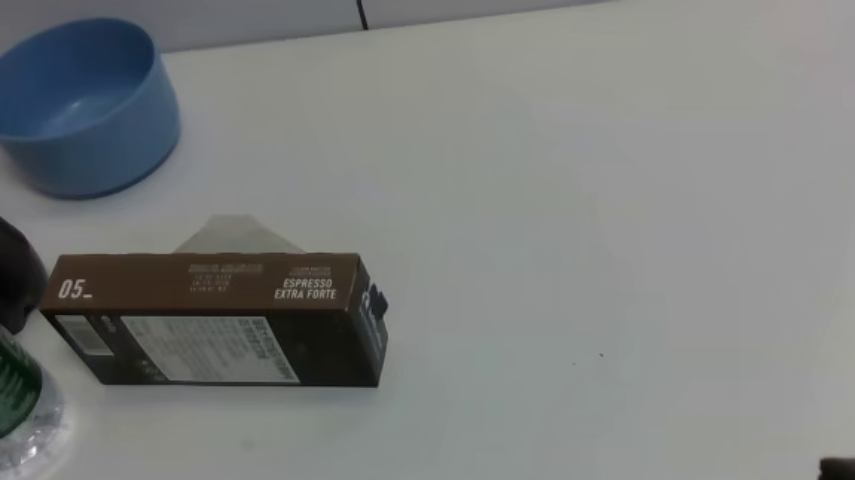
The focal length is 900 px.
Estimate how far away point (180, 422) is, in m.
0.45
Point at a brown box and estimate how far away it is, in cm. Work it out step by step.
Pixel: (180, 318)
Edges: (49, 320), (382, 320)
Size in the image = 382 - 49 = 333 px
Physical size ≈ 15.0 cm
Depth = focal length * physical size / size in the image = 900 * 15.0 / 333 = 40.5 cm
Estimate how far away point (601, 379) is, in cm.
44.4
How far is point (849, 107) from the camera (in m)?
0.55
